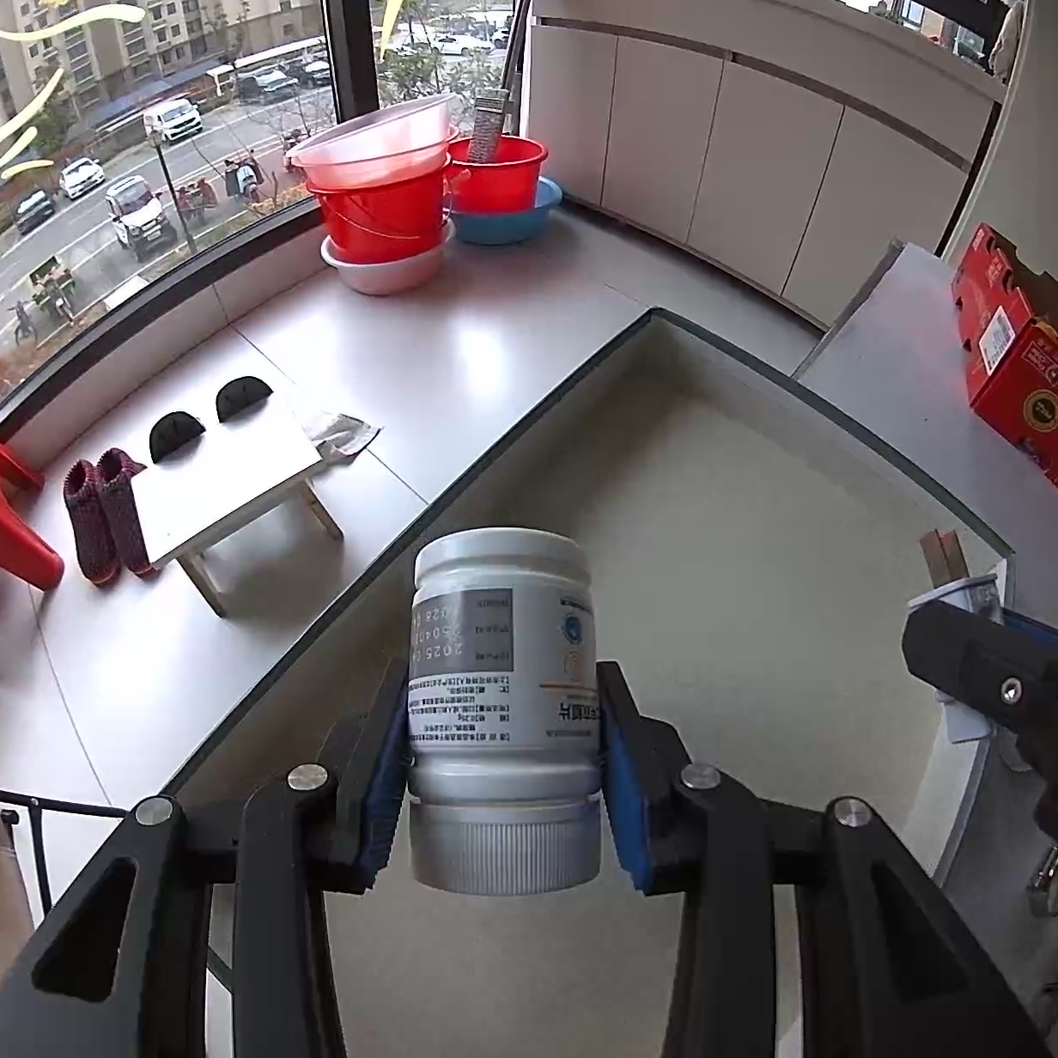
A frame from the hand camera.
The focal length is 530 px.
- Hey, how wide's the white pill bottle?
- 3.6 centimetres
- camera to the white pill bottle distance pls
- 9.3 centimetres
